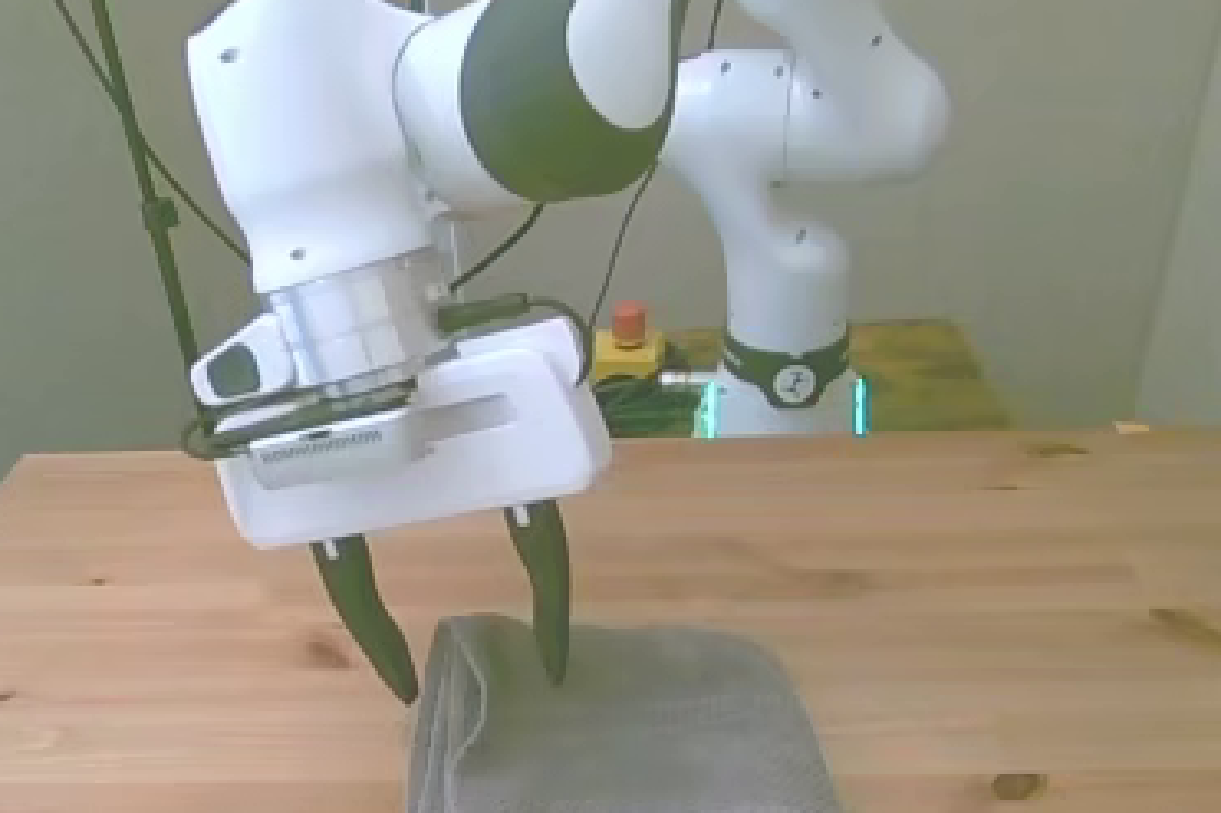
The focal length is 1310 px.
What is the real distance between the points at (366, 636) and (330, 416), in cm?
12.1
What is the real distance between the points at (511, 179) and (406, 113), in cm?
6.6
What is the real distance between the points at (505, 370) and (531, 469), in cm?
4.8
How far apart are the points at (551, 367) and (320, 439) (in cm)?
12.7
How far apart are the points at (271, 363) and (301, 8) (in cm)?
15.5
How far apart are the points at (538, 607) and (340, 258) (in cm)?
19.0
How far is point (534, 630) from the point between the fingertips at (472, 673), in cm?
5.4
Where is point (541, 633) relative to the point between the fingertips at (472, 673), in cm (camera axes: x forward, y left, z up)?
-3.5, -3.7, 2.3
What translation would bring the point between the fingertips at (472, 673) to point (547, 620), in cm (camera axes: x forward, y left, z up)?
-2.9, -4.1, 2.9
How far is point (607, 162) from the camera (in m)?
0.568
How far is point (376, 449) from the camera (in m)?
0.629
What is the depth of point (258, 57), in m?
0.552
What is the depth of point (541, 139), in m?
0.554
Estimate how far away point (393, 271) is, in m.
0.586
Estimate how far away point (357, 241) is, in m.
0.578
